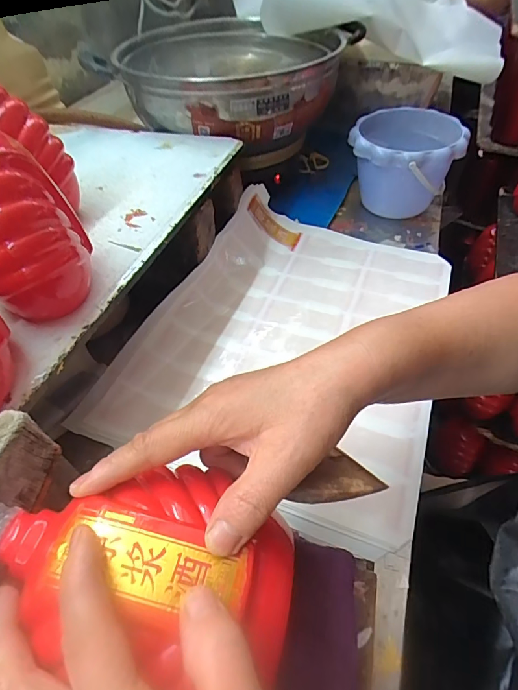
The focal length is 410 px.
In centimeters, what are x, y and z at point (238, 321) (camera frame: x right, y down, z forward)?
(-2.4, -2.8, 48.6)

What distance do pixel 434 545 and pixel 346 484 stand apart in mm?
209

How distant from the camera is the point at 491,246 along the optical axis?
3.267 ft

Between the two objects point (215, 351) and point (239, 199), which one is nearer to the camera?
point (215, 351)

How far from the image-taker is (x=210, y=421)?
211 millimetres

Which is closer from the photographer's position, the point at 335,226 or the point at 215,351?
the point at 215,351

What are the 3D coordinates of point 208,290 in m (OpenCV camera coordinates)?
(-0.061, -0.066, 0.497)

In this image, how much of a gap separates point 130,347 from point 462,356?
0.32 metres

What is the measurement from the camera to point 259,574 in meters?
0.20

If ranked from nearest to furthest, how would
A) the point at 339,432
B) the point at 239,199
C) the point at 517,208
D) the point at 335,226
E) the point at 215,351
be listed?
the point at 339,432 < the point at 215,351 < the point at 239,199 < the point at 335,226 < the point at 517,208

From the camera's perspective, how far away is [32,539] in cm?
21.1

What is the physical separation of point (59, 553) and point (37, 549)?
0.03 metres

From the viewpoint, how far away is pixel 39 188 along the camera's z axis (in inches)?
11.23

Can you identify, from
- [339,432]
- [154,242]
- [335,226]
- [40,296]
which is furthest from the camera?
[335,226]

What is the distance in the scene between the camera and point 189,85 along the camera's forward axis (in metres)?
0.48

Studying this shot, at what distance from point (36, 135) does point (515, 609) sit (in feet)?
1.59

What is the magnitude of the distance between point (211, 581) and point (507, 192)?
46.85 inches

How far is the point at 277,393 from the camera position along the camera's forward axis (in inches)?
8.34

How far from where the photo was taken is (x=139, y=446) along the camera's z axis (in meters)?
0.21

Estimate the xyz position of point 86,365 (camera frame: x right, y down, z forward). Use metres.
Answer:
(-0.185, 0.022, 0.435)

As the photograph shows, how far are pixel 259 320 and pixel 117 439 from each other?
20.6 centimetres

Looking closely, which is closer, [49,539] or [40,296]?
[49,539]

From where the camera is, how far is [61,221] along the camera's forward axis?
0.30m
